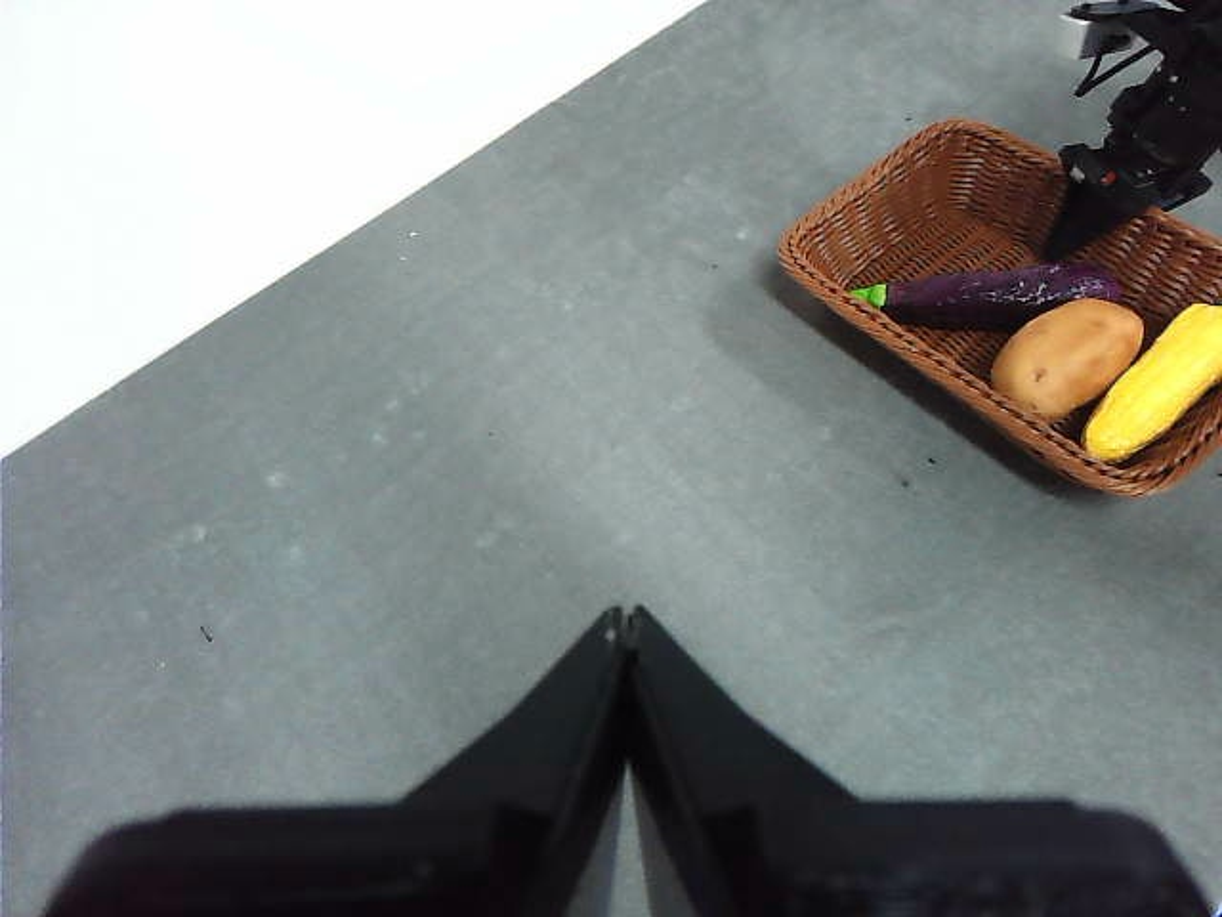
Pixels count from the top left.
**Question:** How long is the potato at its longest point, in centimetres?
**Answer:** 8.5

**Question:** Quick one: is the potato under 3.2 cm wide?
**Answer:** no

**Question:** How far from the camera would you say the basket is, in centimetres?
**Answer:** 66.9

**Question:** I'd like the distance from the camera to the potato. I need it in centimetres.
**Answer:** 51.5

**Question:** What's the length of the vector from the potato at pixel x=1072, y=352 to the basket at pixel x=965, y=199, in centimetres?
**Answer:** 20.6

